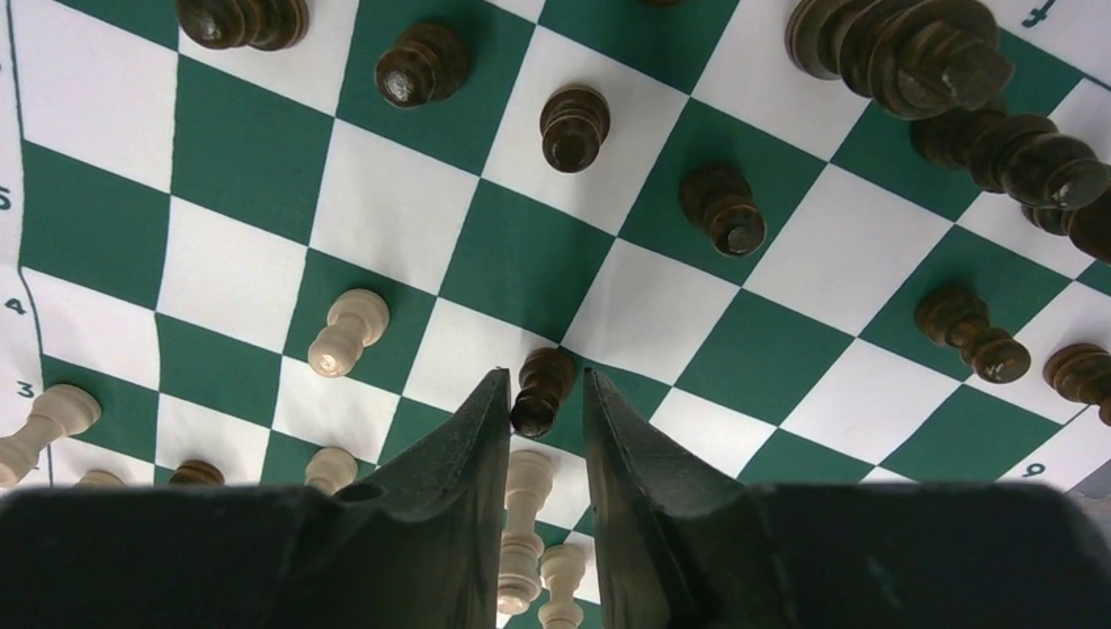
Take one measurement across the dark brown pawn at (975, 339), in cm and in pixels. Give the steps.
Physical size ≈ 2.8 cm
Opposite edges: (930, 294), (1015, 379)
Apparent size = √((1015 - 930)² + (379 - 294)²) = 120 px
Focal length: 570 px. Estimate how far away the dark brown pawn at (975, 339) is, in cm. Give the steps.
Depth = focal length × physical size / apparent size = 570 × 2.8 / 120 = 13.3 cm
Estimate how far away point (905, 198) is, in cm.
13.5
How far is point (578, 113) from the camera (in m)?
0.112
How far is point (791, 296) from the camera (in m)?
0.151
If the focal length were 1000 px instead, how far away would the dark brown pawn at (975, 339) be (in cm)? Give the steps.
Depth = focal length × physical size / apparent size = 1000 × 2.8 / 120 = 23.3 cm
